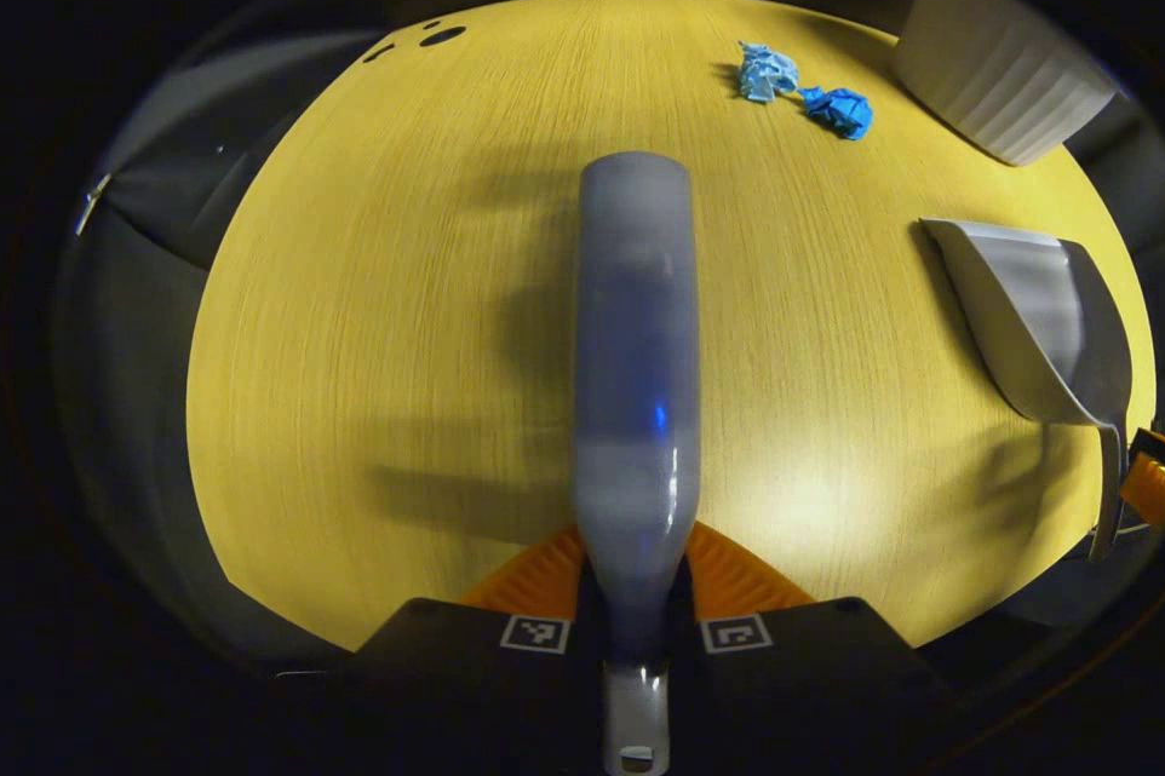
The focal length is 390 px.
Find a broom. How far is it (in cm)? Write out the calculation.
Location: (637, 354)
Endpoints: (573, 463), (699, 463)
Apparent span = 699 - 573 = 126 px
Physical span: about 3.6 cm
Distance from the camera = focal length * physical span / apparent span = 390 * 3.6 / 126 = 11.1 cm
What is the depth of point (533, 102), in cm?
20.1
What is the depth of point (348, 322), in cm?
16.9
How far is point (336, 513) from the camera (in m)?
0.144
